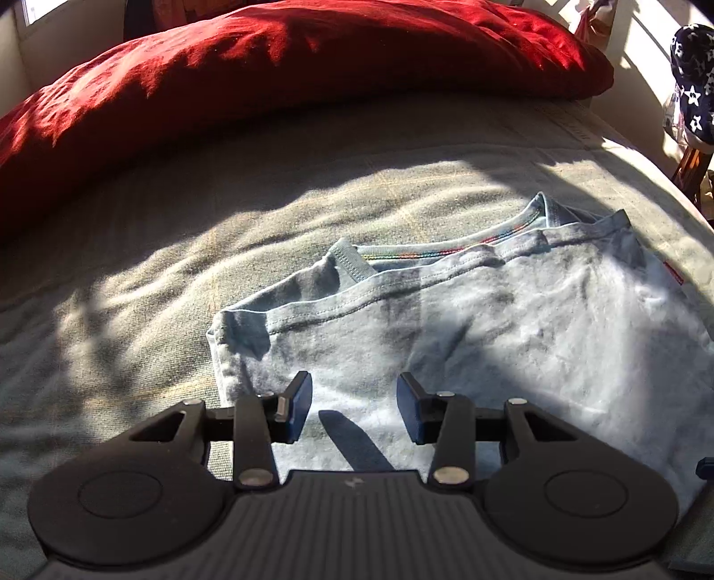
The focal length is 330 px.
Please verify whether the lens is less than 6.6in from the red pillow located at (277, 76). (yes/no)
no
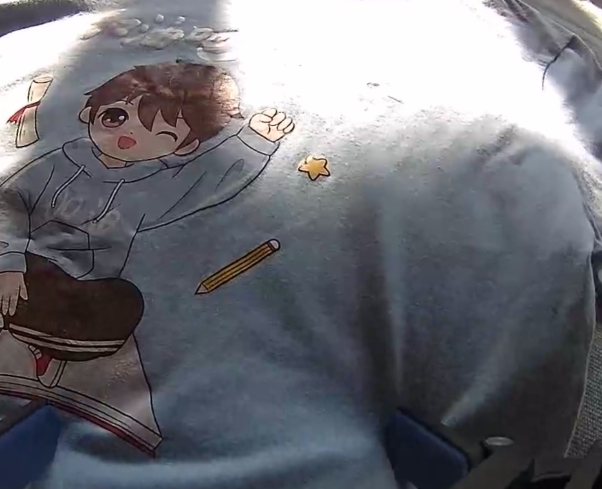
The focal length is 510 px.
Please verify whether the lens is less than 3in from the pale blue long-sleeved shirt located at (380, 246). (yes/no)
no
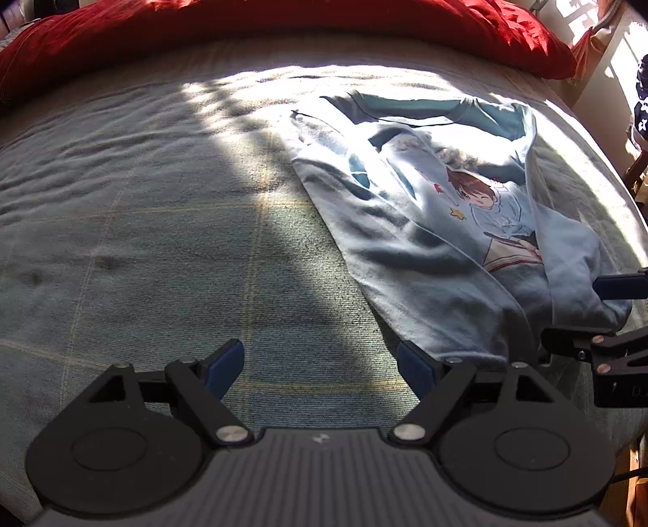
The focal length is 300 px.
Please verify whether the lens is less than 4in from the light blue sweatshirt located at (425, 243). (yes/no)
no
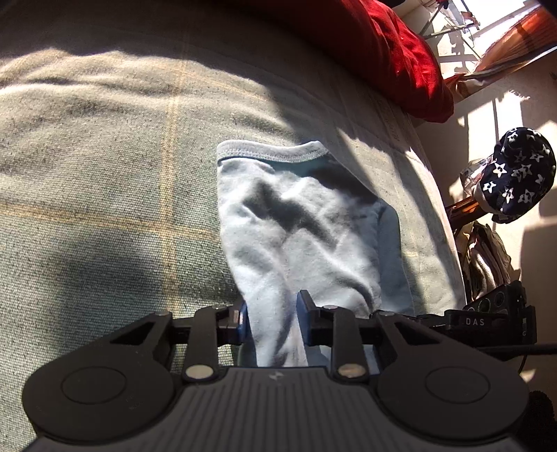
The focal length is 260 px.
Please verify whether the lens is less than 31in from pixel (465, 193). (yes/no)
no
